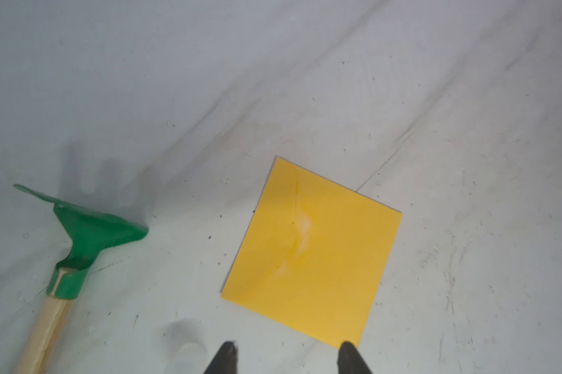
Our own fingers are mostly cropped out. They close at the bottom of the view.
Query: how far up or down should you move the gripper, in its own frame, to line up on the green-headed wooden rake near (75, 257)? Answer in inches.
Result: down by 1.4
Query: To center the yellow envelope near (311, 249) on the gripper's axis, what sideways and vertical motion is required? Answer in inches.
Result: right by 0.7, then down by 1.6
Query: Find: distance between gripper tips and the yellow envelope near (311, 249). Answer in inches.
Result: 4.8
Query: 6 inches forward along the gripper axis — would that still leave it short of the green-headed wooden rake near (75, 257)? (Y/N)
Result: N
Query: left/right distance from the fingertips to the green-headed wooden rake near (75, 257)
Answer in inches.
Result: left by 6.2
